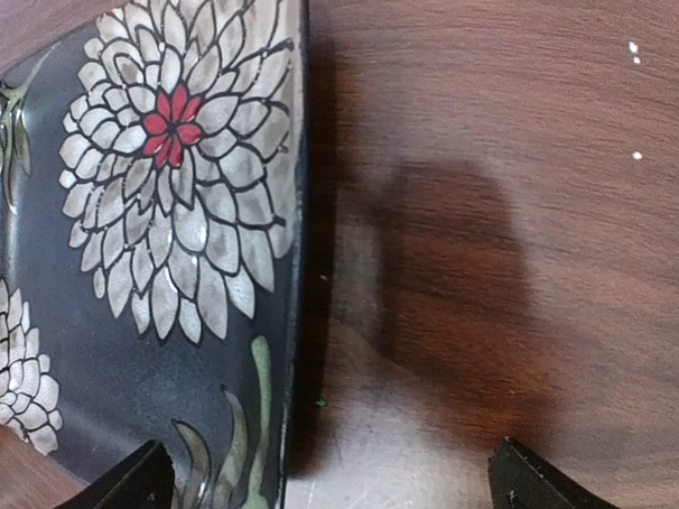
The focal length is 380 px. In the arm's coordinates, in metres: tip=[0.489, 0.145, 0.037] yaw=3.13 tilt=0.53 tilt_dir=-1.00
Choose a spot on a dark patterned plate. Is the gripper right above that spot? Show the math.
Dark patterned plate: at (142, 184)
Spot straight below the gripper: (351, 440)
Offset right in the image ≈ -0.070 m
Offset up in the image ≈ 0.085 m
Image right, in the arm's axes = (cos(yaw), sin(yaw)) = (cos(3.13), sin(3.13)) = (-1.000, 0.012)
Image up, in the arm's axes = (-sin(yaw), cos(yaw)) = (-0.012, -1.000)
Move = offset right × image right + offset up × image up = -0.070 × (-1.000, 0.012) + 0.085 × (-0.012, -1.000) = (0.069, -0.086) m
New position = tip + move = (0.489, 0.145) + (0.069, -0.086) = (0.558, 0.059) m
Distance to move = √(0.069² + (-0.086)²) = 0.110 m
Lined up (within 0.02 m)? 0.110 ≥ 0.02, so no
